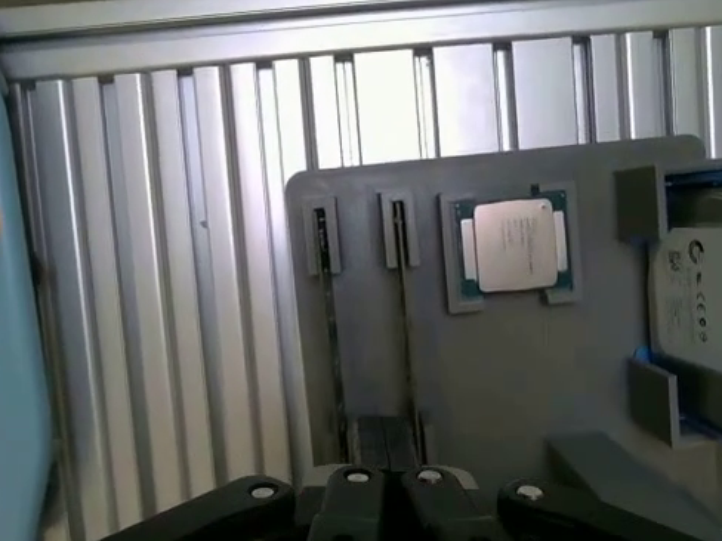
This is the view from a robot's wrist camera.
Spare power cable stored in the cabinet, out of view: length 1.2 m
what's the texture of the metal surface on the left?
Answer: It's ribbed, with long parallel grooves running along it.
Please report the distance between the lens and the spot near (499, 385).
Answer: 29.5 cm
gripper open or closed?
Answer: Looks closed
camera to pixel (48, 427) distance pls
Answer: 26.2 cm
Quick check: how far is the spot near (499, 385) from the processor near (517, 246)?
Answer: 7.2 cm
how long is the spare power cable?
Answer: 1.2 m
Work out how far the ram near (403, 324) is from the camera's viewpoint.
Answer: 29.1 cm
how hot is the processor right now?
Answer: Can't tell its temperature from a photo.
